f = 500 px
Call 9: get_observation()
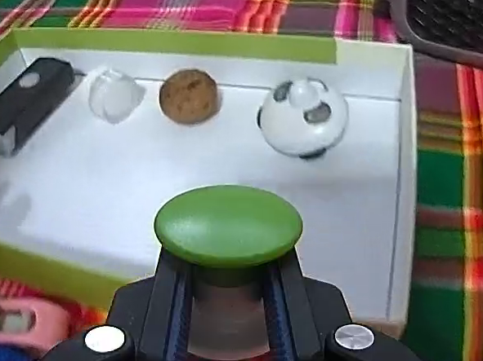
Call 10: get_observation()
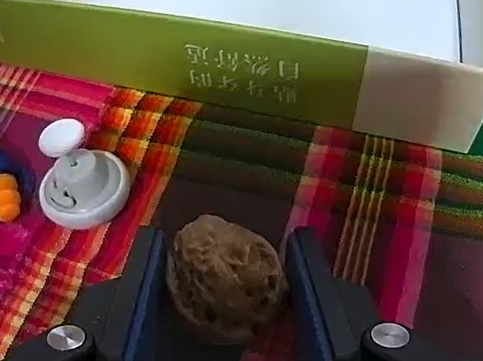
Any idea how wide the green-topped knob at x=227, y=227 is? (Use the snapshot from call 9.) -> 0.033 metres or so.
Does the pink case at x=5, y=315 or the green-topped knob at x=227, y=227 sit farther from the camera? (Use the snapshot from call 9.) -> The pink case is further.
